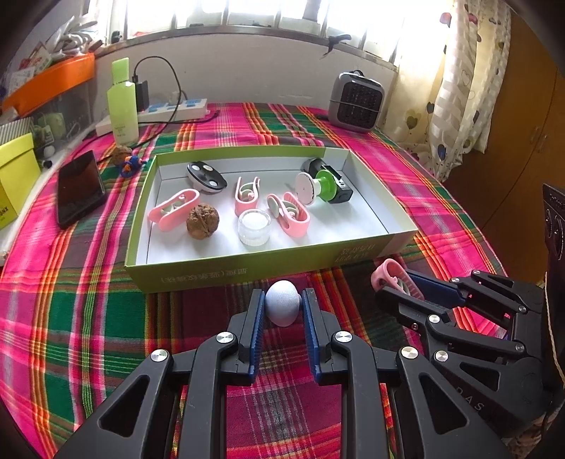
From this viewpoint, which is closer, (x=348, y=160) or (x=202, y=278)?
(x=202, y=278)

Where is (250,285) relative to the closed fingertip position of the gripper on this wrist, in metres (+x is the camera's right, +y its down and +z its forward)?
(-0.023, -0.001, 0.028)

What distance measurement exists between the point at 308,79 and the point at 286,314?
2.153ft

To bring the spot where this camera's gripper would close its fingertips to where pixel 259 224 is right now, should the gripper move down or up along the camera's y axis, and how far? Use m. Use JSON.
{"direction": "up", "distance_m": 0.047}

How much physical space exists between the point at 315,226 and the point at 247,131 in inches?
9.30

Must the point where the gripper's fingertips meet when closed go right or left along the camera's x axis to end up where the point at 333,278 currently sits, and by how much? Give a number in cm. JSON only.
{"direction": "right", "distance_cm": 4.2}

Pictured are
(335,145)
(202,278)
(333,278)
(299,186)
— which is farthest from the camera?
(335,145)

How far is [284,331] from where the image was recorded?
14.0cm

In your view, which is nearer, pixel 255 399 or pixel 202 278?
pixel 255 399

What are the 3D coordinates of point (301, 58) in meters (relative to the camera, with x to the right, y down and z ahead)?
(0.054, -0.513, 0.456)

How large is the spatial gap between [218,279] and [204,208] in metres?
0.061

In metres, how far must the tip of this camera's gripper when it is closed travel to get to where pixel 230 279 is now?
0.041

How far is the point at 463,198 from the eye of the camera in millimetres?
774

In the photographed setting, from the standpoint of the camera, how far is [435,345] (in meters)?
0.083

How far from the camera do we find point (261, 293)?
0.375ft

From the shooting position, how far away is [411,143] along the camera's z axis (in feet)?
2.068

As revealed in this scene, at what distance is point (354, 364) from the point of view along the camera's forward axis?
62 mm

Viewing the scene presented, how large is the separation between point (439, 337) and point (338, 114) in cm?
44.9

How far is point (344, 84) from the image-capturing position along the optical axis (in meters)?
0.350

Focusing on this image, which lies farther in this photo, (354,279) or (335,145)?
(335,145)

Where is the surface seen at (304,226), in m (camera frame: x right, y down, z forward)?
(0.019, -0.011, 0.186)

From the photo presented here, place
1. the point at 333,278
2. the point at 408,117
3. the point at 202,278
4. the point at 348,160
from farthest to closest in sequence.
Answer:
the point at 408,117, the point at 348,160, the point at 333,278, the point at 202,278

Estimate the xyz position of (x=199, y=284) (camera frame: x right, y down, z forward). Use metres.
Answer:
(-0.057, 0.030, 0.141)

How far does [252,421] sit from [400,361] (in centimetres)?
9.7

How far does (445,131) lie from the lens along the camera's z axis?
1.429 ft

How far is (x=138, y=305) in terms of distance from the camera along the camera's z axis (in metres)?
0.130

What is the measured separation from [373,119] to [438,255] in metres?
0.345
